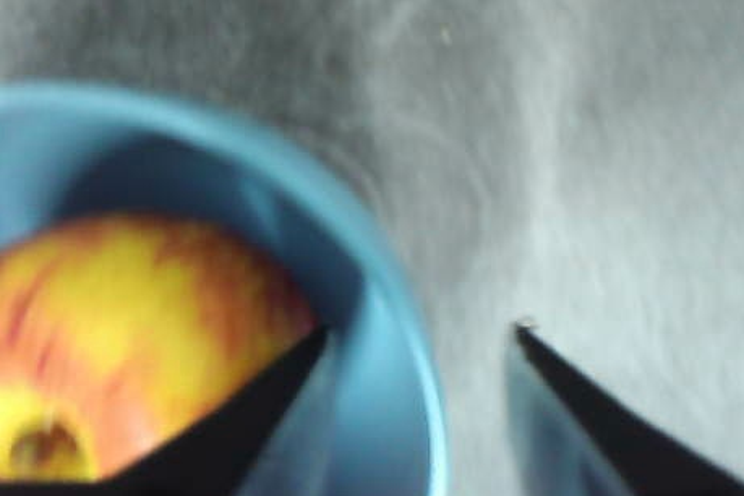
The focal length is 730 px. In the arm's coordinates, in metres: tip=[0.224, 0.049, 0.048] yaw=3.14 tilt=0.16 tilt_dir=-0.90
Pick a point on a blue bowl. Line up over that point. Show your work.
Blue bowl: pixel (391, 383)
Spot straight below the gripper: (425, 343)
Error right in the picture: about -0.007 m
Error up in the picture: about -0.014 m
Picture right, in the arm's axes = (cos(yaw), sin(yaw)) = (cos(3.14), sin(3.14)) = (-1.000, 0.002)
Picture up, in the arm's axes = (-sin(yaw), cos(yaw)) = (-0.002, -1.000)
Move = error right * picture right + error up * picture up = -0.007 * (-1.000, 0.002) + (-0.014) * (-0.002, -1.000) = (0.007, 0.014) m
Goal = tip + move = (0.224, 0.049) + (0.007, 0.014) = (0.231, 0.063) m
Length of the move = sqrt(0.007^2 + 0.014^2) = 0.016 m
Lined up already (within 0.02 m)? 0.016 < 0.02, so yes
